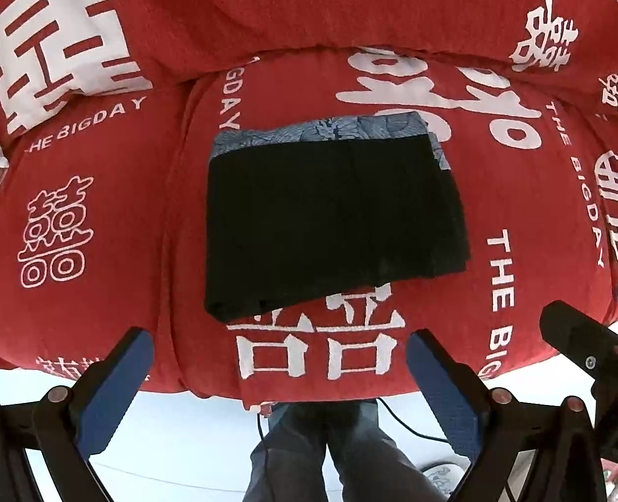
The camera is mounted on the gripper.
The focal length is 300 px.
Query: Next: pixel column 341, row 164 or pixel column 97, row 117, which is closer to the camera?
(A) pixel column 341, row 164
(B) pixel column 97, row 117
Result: (A) pixel column 341, row 164
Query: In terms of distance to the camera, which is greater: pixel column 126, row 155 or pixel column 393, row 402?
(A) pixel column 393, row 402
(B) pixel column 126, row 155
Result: (A) pixel column 393, row 402
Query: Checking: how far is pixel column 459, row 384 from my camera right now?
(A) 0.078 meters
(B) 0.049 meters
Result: (A) 0.078 meters
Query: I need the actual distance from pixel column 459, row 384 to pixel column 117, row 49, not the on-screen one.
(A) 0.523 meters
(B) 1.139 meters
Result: (A) 0.523 meters
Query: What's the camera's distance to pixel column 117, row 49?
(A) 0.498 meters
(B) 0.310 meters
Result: (B) 0.310 meters
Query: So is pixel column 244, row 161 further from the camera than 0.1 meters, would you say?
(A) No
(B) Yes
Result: (B) Yes
